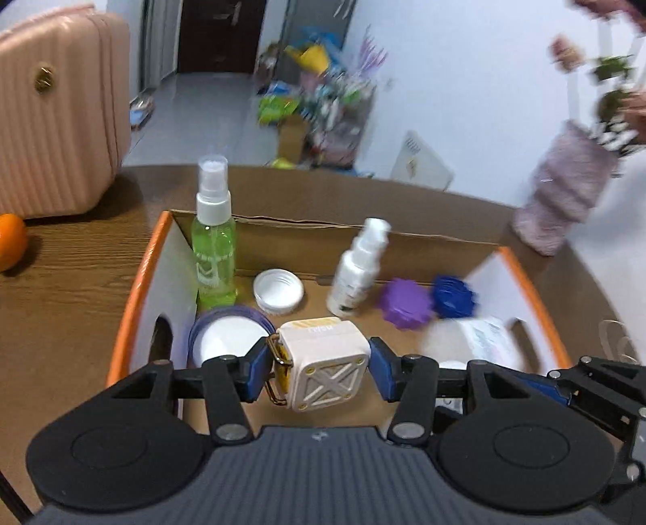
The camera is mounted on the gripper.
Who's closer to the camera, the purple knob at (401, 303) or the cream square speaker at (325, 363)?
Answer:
cream square speaker
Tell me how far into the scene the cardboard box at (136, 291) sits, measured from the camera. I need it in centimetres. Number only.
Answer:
15.1
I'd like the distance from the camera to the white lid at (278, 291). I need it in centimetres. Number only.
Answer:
24.5
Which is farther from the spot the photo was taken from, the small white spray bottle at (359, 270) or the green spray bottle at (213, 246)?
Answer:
small white spray bottle
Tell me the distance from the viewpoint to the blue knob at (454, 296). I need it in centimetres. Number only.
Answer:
27.8
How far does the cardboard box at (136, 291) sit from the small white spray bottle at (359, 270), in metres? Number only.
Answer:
0.150
